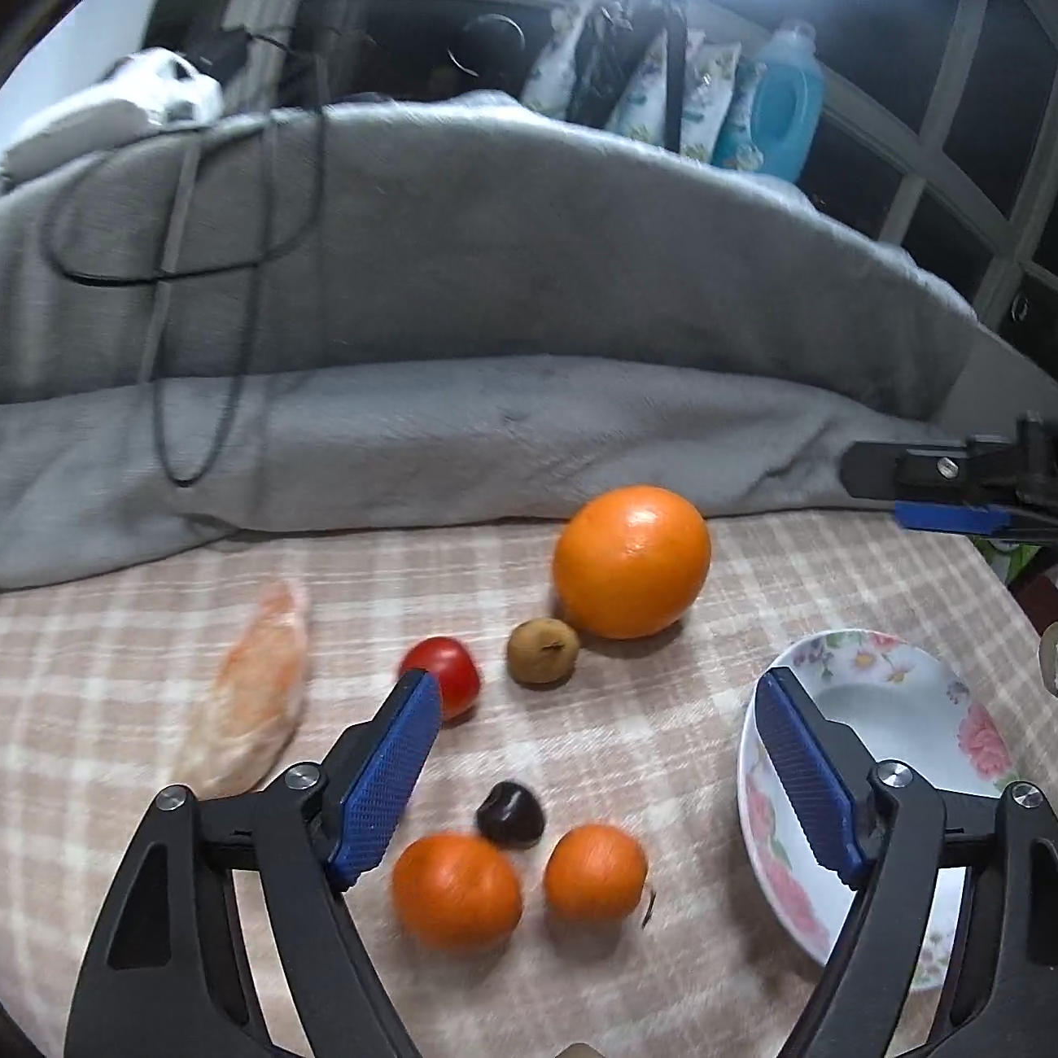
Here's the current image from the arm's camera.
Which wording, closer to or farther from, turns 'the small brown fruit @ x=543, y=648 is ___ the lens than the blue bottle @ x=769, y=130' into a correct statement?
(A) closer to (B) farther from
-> (A)
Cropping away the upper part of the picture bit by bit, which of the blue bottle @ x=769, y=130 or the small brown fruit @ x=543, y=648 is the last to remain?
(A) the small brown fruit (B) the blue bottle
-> (A)
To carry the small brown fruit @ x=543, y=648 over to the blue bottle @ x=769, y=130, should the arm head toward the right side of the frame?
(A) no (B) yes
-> (B)
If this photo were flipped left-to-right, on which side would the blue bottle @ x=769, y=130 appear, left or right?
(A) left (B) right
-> (A)
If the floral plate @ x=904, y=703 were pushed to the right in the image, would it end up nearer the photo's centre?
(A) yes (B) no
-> (B)
